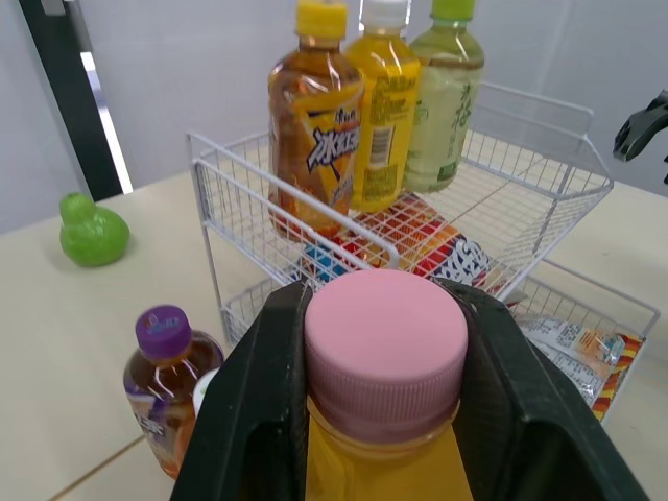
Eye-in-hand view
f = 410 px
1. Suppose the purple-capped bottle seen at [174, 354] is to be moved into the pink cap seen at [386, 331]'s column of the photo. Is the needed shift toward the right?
Yes.
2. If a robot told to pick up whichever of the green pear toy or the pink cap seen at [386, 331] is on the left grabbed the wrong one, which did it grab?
The pink cap.
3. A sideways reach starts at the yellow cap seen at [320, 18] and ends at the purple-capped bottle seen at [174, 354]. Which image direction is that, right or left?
Left.
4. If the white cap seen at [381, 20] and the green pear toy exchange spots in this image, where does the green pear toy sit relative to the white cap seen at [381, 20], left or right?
Right.
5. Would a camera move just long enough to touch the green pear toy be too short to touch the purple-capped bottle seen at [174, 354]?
No.
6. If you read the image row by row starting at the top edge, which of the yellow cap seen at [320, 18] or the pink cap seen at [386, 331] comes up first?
The yellow cap.
